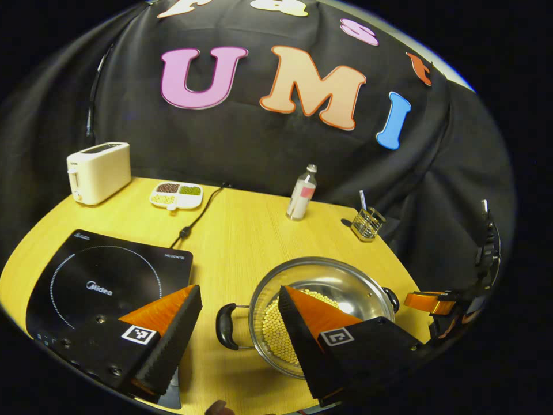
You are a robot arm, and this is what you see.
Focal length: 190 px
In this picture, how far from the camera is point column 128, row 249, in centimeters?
The depth is 22.8 centimeters.

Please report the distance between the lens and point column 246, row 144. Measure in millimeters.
Roughly 585 millimeters from the viewpoint.

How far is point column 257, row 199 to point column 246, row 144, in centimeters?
It's about 21.5 centimeters.

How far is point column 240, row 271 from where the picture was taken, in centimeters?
That's 33.4 centimeters.

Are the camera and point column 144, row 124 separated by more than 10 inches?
Yes.

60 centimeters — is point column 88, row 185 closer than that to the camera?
Yes.

